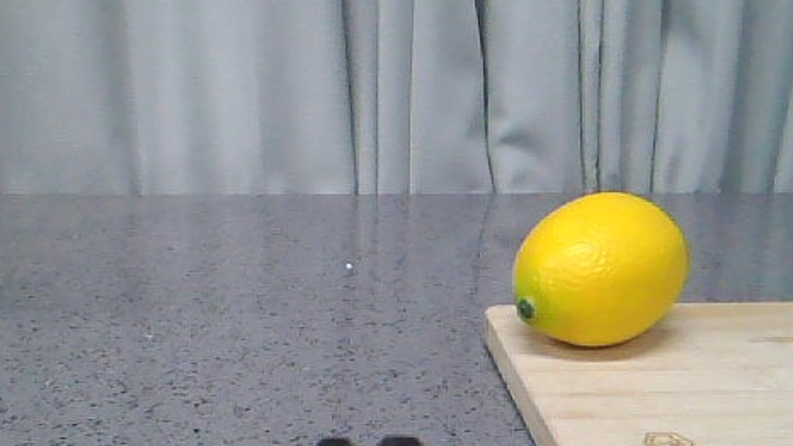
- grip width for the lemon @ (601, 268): 8cm.
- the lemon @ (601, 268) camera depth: 35cm.
